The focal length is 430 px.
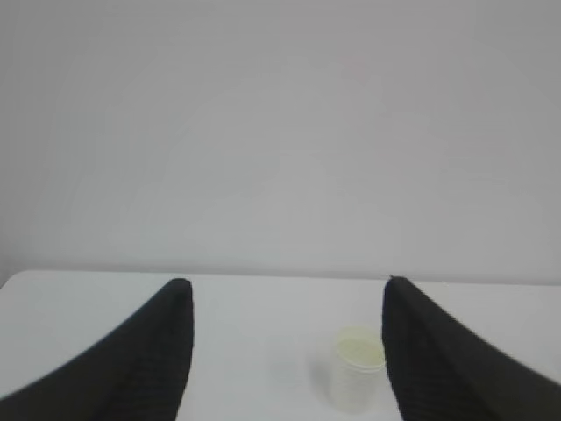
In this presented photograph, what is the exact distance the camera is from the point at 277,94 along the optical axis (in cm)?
56.6

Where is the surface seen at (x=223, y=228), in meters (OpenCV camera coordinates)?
(-0.086, 0.049, 0.656)

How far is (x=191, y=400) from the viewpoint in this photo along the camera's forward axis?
0.487m

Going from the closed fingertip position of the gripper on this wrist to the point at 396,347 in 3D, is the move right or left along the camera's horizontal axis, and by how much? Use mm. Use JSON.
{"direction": "right", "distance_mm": 26}

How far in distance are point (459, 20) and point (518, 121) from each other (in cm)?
16.6

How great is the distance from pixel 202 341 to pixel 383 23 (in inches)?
18.20

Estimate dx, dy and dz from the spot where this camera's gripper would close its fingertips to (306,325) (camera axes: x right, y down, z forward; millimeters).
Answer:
(34, 151, 490)

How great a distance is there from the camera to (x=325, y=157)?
0.608 m

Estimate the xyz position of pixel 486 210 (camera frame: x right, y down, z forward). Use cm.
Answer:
(31.0, 2.2, 65.5)

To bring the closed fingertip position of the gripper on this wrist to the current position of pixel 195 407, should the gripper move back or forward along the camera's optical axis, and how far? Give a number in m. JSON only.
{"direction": "forward", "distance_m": 0.360}

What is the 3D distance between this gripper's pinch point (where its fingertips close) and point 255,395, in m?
0.430

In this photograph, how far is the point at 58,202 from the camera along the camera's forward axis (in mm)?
627

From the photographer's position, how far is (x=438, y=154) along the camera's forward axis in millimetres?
612

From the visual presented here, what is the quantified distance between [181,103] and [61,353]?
0.348 m

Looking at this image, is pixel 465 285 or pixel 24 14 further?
pixel 465 285

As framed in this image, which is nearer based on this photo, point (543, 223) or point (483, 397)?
point (483, 397)

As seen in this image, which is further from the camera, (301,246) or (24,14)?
(301,246)

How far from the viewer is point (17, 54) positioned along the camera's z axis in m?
0.533

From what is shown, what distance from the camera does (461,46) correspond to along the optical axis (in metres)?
0.546

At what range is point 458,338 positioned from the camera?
3.36 inches

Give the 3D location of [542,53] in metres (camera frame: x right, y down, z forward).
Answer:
(0.332, -0.182, 0.553)

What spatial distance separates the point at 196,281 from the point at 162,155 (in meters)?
0.208

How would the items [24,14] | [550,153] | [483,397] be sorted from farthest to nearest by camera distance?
[550,153]
[24,14]
[483,397]

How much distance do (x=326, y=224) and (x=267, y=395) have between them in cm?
25.8

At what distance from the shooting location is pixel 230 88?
1.840ft

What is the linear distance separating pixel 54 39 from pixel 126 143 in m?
0.148

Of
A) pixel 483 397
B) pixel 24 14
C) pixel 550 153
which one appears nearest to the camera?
pixel 483 397
